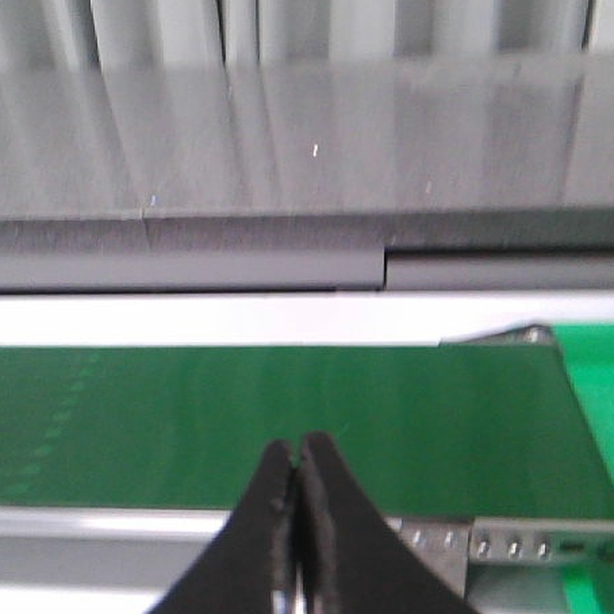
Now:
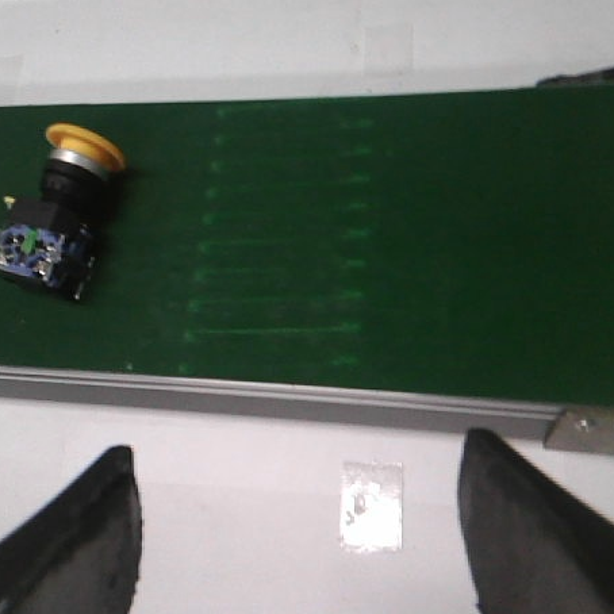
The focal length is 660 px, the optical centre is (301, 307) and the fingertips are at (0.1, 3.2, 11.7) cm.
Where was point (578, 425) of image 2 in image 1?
[414, 537]
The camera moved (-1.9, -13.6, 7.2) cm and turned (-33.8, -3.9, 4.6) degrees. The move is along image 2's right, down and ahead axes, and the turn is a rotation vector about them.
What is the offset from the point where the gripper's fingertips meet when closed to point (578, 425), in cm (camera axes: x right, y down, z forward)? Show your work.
In image 1: (414, 537)
Lens distortion: small
With the camera's turn undone = (414, 537) rotated by (33.8, 3.9, -4.6) degrees = (461, 124)
Parallax in y = 124 - 425 = -301 px
Pixels from centre = 124 - 307 = -183 px
Depth = (focal length * move down - pixels from centre * move ahead) / parallax = (660 * (-13.6) - (-183) * 7.2) / (-301) = (-8976 - (-1317.6)) / (-301) = -7658.4 / (-301) = 25.4 cm
Right of the camera = (x - centre x) * depth / focal length = (578 - 301) * 25.4 / 660 = 10.7 cm
Down from the camera = (y - centre y) * depth / focal length = (425 - 307) * 25.4 / 660 = 4.5 cm
Offset = (right, down, depth) - fingertips = (10.7, 4.5, 25.4) - (0.1, 3.2, 11.7) = (10.6, 1.3, 13.7) cm
If I closed now, would that point be between the fingertips? no
